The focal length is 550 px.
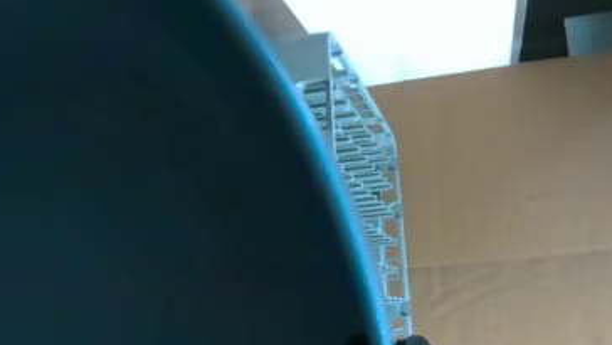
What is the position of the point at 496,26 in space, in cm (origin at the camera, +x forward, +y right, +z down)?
(98.1, 35.8, -27.4)

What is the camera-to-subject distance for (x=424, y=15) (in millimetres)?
927

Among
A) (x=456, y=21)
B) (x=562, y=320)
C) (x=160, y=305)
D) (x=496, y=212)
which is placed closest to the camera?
(x=160, y=305)

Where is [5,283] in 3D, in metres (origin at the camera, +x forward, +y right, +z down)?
(0.154, -0.078, 0.029)

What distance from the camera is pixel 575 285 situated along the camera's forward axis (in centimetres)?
103.7

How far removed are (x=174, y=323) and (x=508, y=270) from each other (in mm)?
1065

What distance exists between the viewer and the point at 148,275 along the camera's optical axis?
14.1cm

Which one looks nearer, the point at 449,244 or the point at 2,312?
the point at 2,312

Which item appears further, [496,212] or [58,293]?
[496,212]

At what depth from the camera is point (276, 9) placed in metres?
0.81

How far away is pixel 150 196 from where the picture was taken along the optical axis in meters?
0.14

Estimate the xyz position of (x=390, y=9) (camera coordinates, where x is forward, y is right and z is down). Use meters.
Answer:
(0.893, 0.143, -0.270)

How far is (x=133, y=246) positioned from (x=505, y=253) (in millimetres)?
1074

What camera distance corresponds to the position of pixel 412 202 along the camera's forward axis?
119.0cm

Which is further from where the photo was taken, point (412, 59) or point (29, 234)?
point (412, 59)

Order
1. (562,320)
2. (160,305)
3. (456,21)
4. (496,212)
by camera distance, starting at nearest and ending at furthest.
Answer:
(160,305) → (456,21) → (562,320) → (496,212)

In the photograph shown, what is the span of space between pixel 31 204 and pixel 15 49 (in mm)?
39

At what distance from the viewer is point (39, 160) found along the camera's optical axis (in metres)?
0.14

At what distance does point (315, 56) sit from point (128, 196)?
56.8 cm

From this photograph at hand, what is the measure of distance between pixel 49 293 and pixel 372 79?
1122mm

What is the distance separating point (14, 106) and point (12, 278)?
0.149 feet

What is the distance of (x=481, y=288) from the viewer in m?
1.10

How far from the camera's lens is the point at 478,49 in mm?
1084
